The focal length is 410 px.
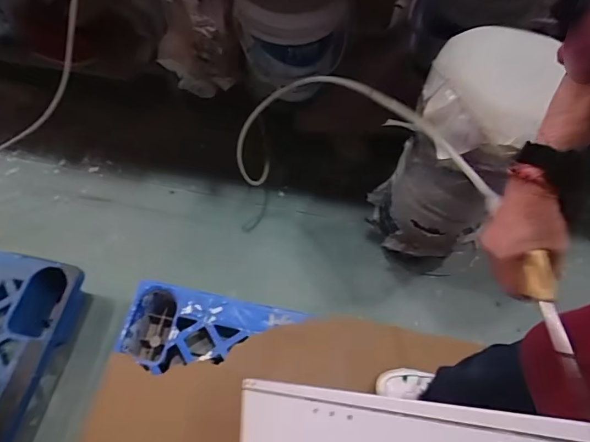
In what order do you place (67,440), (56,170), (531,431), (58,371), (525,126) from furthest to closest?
(56,170) > (58,371) > (67,440) > (525,126) > (531,431)

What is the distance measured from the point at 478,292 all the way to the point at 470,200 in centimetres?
38.9

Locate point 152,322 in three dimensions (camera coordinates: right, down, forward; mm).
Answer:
(-411, 293, 1189)

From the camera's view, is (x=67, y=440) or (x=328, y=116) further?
(x=328, y=116)

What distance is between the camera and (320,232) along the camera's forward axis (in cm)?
134.8

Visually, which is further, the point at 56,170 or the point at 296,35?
the point at 56,170

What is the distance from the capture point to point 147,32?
1.287 metres

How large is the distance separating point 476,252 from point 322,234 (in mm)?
502

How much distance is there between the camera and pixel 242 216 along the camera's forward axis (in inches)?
53.05

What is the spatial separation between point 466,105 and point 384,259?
61.7cm

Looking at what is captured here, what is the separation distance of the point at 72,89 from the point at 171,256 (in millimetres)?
655

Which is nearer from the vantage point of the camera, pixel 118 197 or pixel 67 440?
pixel 67 440

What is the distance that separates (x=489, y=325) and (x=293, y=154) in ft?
2.693

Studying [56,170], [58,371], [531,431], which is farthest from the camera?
[56,170]

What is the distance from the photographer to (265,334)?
1.067 metres

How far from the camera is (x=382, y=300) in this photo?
1.287m

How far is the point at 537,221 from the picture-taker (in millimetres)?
392

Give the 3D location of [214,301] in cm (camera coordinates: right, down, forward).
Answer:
(-21.4, 21.4, 109.7)

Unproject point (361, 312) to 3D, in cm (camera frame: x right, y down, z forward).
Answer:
(20.6, 28.4, 128.2)

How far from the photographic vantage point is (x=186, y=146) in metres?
1.626

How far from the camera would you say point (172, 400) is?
0.972 metres

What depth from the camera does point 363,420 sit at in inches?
19.46

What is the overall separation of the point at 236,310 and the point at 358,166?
711 mm
